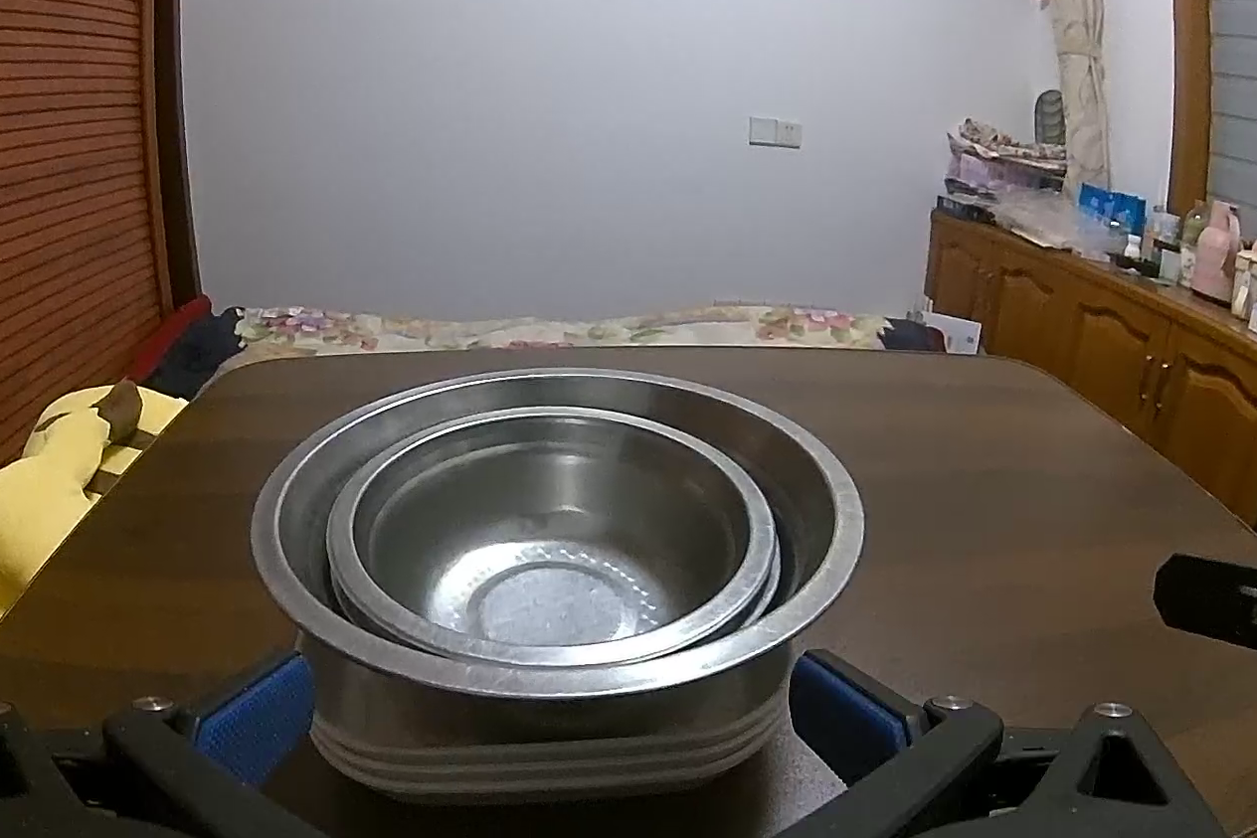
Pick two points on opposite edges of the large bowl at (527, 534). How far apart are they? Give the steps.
Actual size ~ 12.8 cm
Opposite edges: (326, 536), (775, 536)
Size in the image = 775 - 326 = 449 px
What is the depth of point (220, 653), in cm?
24.8
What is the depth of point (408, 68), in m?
1.900
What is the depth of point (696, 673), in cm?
14.1
